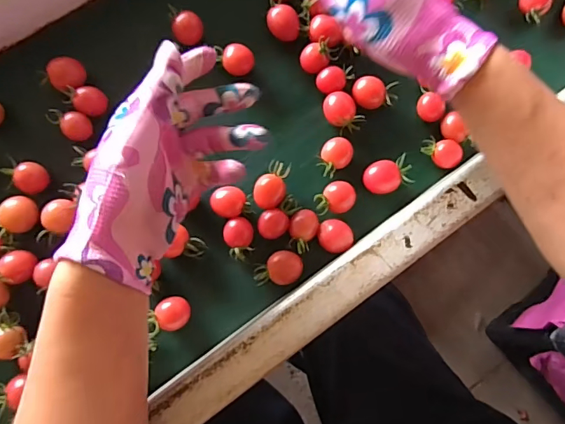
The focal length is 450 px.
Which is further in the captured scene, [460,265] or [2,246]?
[460,265]

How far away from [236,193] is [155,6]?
204mm

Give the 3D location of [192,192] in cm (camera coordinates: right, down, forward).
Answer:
(-6.4, -1.4, 32.7)

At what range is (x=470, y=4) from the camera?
423 mm

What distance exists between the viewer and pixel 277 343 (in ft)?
1.034

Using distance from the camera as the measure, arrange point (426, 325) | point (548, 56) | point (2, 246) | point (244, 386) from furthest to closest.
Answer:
point (426, 325) → point (548, 56) → point (2, 246) → point (244, 386)

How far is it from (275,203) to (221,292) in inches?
3.36

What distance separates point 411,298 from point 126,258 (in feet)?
2.325

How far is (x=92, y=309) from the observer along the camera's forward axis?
259 mm

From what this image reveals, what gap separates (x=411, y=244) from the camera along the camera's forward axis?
13.00 inches

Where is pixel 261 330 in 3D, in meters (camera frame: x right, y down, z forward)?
(-0.014, 0.082, 0.317)

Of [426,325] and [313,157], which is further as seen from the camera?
[426,325]

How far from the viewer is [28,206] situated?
363 mm

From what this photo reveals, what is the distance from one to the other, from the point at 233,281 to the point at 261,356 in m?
0.081

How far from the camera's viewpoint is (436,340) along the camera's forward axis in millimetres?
881

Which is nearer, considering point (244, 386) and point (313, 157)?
point (244, 386)

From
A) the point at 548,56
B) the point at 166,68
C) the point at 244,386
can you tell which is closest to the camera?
the point at 166,68

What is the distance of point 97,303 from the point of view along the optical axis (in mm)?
261

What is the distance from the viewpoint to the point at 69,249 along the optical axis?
0.834 feet

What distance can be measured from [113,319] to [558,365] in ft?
2.308

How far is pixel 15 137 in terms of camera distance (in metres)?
0.395

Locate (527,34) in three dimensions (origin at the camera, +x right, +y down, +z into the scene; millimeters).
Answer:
(236, -171, 431)

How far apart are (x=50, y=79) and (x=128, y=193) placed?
183mm
